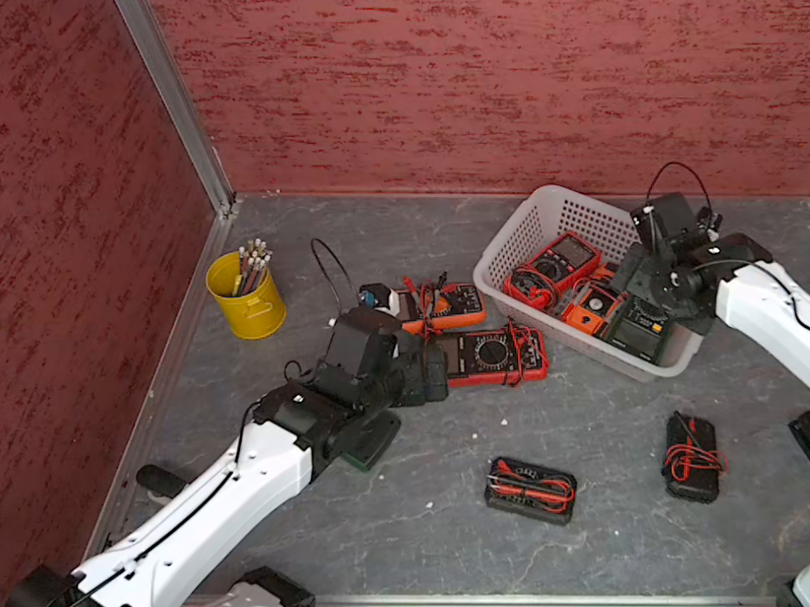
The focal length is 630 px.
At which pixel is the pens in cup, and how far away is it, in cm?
(255, 255), 91.2 cm
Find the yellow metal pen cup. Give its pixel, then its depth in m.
(258, 314), 0.972 m
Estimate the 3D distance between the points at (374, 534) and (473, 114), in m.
0.692
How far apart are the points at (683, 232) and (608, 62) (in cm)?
44.8
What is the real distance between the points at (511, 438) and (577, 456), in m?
0.098
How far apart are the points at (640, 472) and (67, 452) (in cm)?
77.0
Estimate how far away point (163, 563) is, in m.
0.442
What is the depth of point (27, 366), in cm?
75.4
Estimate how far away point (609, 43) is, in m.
1.004
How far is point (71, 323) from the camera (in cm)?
83.8
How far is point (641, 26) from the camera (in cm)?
98.1
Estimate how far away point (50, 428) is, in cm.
79.5
